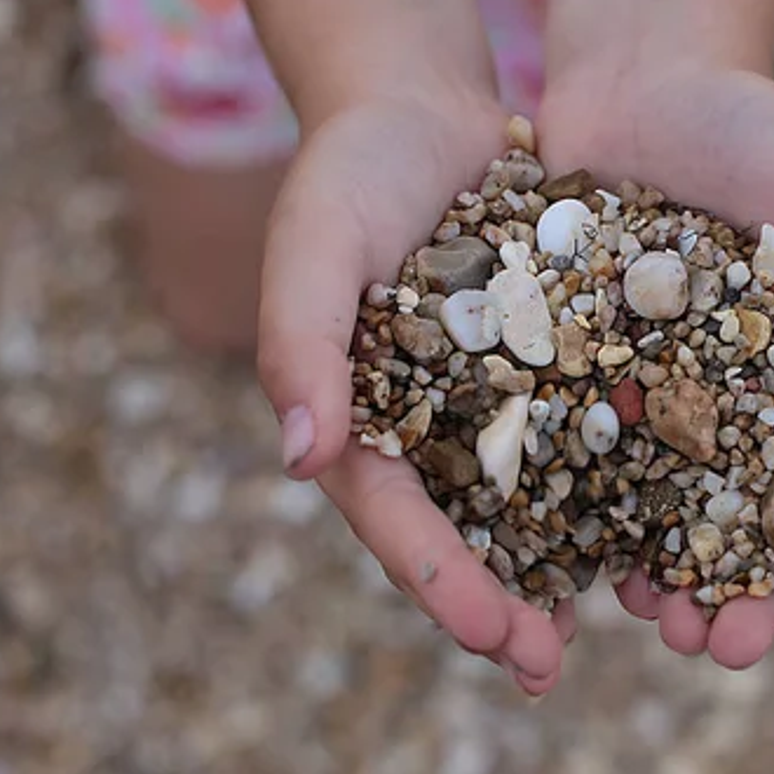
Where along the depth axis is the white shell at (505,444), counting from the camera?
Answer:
468mm
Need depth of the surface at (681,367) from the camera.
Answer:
483mm
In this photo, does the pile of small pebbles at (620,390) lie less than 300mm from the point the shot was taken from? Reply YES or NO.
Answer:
NO
